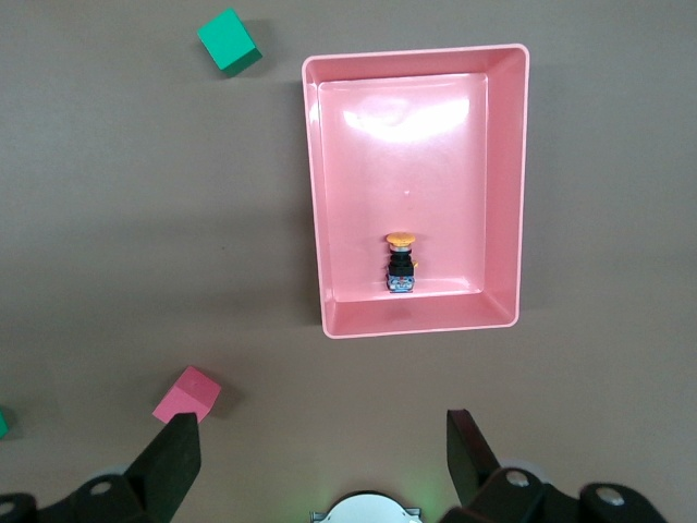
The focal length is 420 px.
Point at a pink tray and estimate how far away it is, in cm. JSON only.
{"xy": [417, 131], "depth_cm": 55.0}
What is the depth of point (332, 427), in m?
0.67
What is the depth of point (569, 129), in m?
0.55
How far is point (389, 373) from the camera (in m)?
0.65
